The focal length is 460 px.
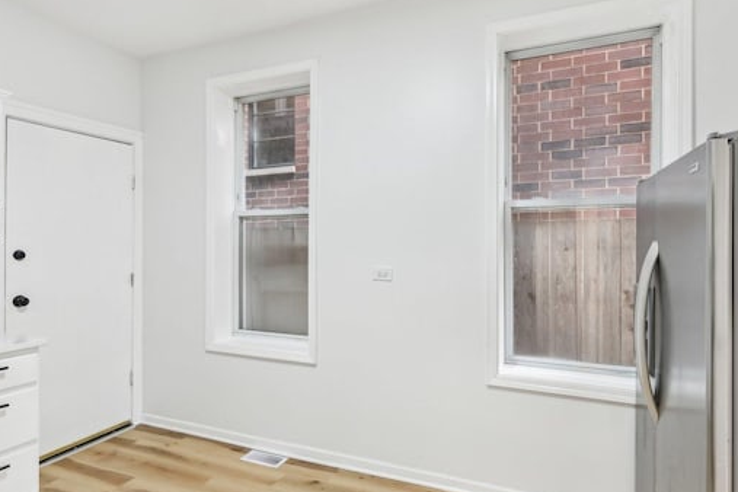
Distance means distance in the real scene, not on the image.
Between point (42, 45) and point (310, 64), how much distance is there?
1.65m

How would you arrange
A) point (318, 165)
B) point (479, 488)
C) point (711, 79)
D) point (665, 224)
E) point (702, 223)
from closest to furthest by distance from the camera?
point (702, 223), point (665, 224), point (711, 79), point (479, 488), point (318, 165)

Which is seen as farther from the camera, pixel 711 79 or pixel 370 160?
pixel 370 160

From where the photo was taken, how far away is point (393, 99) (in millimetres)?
2665

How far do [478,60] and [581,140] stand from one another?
0.69 meters

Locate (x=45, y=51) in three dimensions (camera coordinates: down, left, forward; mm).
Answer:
(-1201, 1998, 2940)

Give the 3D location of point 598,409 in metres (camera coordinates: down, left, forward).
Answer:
(0.79, -1.11, 2.19)

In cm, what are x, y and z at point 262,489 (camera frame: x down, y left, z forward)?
(134, 58, 253)

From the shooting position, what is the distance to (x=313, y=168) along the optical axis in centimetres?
288

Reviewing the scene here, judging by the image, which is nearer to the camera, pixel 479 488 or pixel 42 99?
pixel 479 488

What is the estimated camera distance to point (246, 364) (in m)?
3.11

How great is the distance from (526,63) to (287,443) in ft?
8.82

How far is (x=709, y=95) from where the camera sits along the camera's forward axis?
2.00 meters

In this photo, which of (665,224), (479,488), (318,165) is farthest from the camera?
(318,165)

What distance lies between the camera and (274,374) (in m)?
3.02

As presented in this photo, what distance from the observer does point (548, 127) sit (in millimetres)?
2497

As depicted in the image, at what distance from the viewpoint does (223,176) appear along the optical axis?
3350mm

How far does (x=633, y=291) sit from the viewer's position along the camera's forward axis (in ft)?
7.47

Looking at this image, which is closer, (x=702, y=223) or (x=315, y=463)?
(x=702, y=223)

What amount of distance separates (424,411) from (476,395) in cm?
32

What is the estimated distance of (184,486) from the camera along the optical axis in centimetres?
256

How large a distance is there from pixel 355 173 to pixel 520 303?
1.21m

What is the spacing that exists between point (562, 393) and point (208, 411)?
234 centimetres
